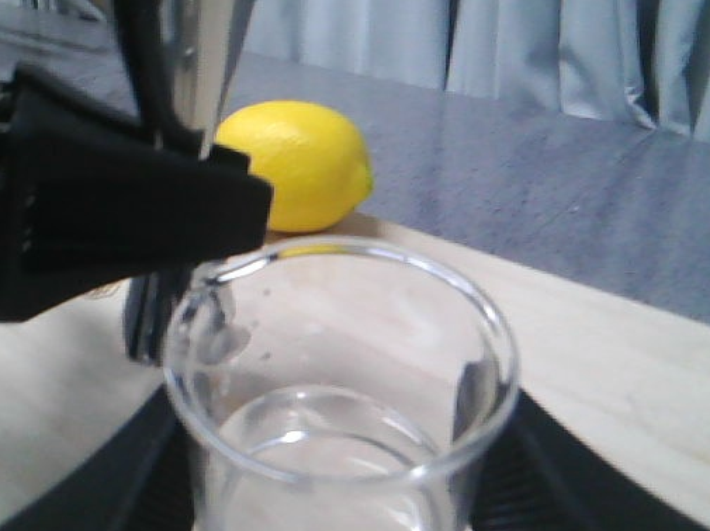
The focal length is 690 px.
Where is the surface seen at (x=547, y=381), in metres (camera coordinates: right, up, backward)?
(0.069, -0.041, -0.251)

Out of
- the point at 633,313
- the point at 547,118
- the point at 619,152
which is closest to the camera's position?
the point at 633,313

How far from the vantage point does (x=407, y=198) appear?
44.0cm

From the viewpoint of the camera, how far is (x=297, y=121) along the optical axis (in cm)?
31.4

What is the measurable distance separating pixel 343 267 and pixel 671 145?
0.52m

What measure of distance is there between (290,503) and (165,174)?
11.3 centimetres

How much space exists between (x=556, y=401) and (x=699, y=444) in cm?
4.4

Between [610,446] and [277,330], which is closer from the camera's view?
[277,330]

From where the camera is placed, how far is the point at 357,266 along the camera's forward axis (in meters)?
0.12

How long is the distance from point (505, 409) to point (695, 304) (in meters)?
0.28

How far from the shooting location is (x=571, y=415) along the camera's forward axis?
23.6 cm

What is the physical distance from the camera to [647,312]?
0.967 feet

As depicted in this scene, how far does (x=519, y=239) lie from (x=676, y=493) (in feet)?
0.66

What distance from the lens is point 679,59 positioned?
0.55m

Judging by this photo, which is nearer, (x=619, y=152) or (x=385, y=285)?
(x=385, y=285)

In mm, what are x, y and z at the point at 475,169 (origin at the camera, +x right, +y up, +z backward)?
(87, 69, -493)

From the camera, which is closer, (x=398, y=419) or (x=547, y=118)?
(x=398, y=419)

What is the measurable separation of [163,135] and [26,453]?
0.11m

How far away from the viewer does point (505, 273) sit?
1.044ft

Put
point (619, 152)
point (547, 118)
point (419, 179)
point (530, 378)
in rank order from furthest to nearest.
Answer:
point (547, 118) > point (619, 152) > point (419, 179) > point (530, 378)

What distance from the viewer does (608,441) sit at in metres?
0.23

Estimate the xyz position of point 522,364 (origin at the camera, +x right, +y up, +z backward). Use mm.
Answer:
(63, -37, -265)

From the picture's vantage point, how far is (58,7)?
1.03 metres
